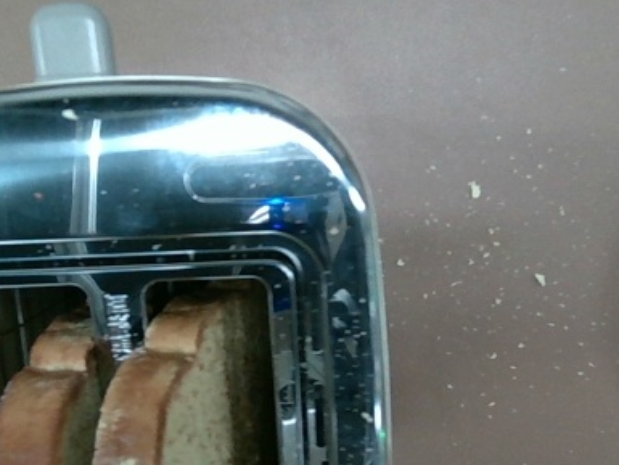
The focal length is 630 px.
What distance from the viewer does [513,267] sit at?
0.36 metres

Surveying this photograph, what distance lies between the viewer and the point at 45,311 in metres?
0.20

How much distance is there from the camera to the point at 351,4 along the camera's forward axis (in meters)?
0.34

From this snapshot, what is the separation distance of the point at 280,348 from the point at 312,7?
0.22 meters

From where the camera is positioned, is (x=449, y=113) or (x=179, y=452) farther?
(x=449, y=113)

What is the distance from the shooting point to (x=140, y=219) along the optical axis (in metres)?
0.17

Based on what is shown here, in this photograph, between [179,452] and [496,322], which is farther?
[496,322]

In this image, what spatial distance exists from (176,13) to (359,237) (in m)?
0.22

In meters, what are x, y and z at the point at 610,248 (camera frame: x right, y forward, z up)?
(0.175, 0.359, -0.010)

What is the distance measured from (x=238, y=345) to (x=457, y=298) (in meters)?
0.21

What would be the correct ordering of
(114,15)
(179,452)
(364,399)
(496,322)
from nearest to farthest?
(179,452), (364,399), (114,15), (496,322)

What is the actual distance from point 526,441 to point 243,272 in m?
0.28

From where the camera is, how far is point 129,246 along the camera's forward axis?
6.78 inches

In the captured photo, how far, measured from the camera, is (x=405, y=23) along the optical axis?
0.34 m

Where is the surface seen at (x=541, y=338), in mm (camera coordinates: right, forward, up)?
(139, 366, -64)

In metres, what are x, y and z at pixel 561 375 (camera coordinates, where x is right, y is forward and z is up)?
(0.154, 0.369, -0.087)

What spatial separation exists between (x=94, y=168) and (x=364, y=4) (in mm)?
220

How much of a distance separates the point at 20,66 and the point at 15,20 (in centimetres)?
2.4

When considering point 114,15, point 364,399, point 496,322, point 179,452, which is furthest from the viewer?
point 496,322

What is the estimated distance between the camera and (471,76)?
347mm

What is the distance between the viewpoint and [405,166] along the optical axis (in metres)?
0.35

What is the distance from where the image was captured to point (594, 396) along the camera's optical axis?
0.37 metres
